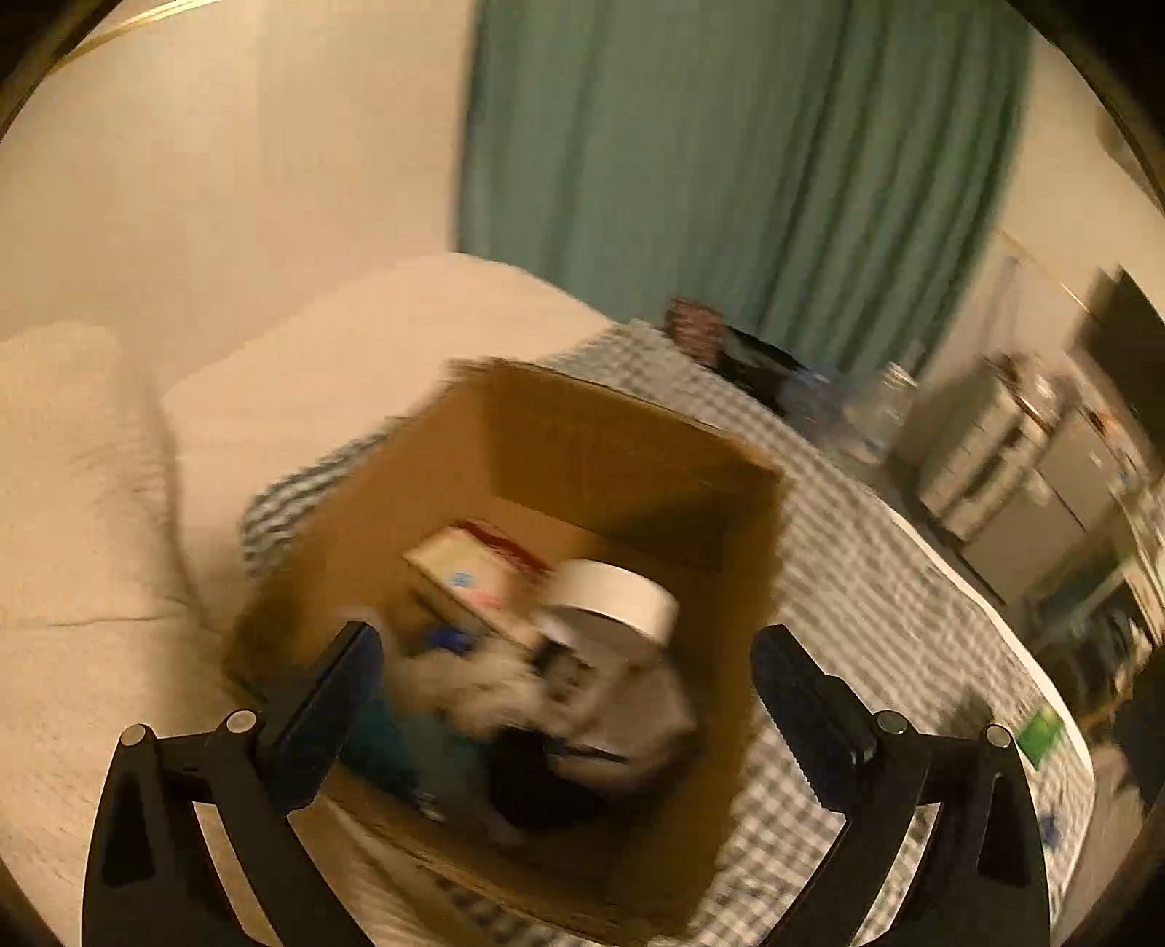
The actual length of the white tape roll is close to 76 mm.
The nearer to the camera, of the cardboard box and the white tape roll, is the white tape roll.
Of the checked cloth and the small printed carton, the one nearer the lens is the small printed carton.
